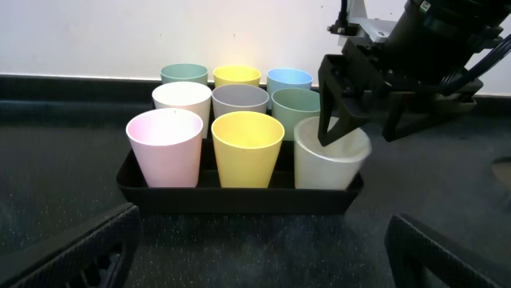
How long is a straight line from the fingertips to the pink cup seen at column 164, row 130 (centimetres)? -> 22.0
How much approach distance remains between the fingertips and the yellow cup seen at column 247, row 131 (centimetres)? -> 20.2
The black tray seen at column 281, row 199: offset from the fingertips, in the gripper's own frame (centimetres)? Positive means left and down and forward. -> (-2.3, 9.9, 14.9)
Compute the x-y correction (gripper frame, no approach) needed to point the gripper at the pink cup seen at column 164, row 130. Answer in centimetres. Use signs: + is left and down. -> (10.8, 4.1)
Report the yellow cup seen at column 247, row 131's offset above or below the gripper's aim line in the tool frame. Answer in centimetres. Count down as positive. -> 4.6
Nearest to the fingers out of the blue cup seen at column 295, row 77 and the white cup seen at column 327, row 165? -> white cup
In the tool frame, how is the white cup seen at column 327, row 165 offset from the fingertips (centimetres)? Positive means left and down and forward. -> (-6.5, 5.5, 14.9)
